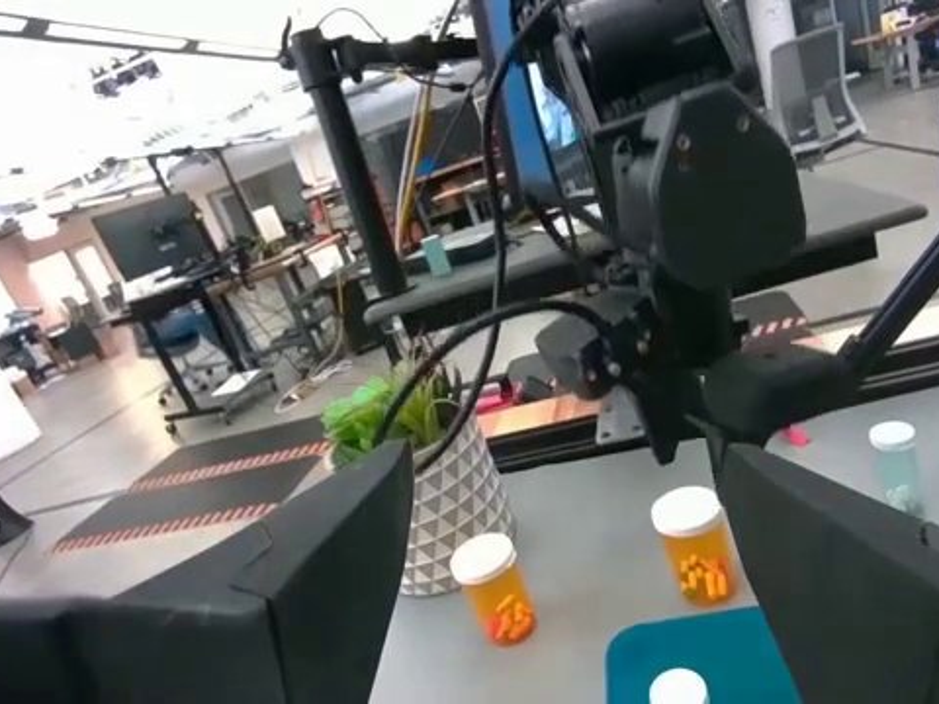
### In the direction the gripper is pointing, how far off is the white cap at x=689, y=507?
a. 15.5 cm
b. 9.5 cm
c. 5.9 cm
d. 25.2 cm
d

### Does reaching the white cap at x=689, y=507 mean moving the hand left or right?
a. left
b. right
b

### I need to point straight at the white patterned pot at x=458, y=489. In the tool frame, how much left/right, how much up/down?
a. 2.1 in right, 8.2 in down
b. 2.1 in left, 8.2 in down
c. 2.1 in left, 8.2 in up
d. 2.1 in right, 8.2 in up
b

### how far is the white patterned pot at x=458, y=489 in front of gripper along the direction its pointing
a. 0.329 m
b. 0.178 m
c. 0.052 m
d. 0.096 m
a

